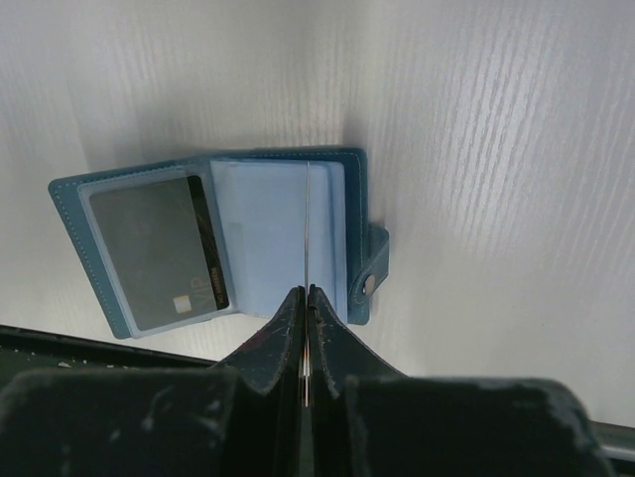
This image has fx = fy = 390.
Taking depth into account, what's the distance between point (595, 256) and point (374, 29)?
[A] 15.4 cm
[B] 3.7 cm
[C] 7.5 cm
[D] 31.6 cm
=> A
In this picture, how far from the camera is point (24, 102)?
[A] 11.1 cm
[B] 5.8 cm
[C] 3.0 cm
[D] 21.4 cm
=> D
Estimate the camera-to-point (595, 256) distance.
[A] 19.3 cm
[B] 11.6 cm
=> A
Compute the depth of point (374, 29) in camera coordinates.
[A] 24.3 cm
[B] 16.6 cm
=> B
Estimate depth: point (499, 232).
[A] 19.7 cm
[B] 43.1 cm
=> A
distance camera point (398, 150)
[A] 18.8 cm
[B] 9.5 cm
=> A
